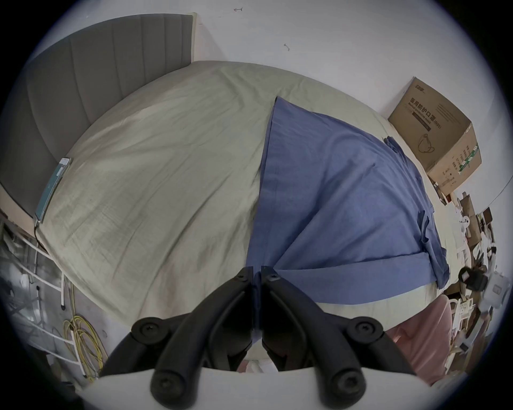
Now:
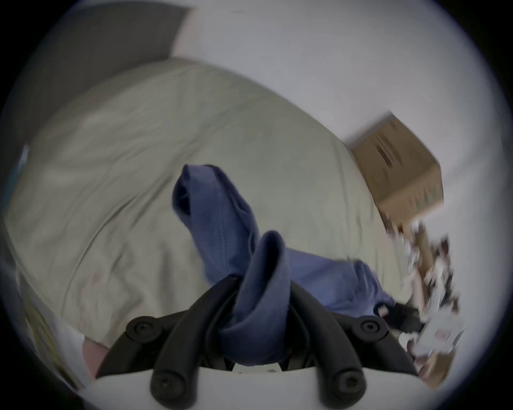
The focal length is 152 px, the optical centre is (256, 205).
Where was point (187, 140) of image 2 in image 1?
[263, 117]
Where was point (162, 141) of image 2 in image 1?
[240, 119]
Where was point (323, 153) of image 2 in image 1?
[371, 124]
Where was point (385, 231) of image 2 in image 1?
[438, 195]
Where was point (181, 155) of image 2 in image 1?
[265, 128]
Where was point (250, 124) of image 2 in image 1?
[306, 103]
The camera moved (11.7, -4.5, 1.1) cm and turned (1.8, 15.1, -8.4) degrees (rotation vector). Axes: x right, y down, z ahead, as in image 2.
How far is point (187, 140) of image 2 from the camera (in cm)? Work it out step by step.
Same point in image 1: (263, 117)
Lens distortion: too large to triangulate
Depth by eye ≈ 29.5 cm
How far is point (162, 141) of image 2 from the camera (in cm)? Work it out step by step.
Same point in image 1: (240, 119)
Lens distortion: too large to triangulate
Depth by eye ≈ 26.4 cm
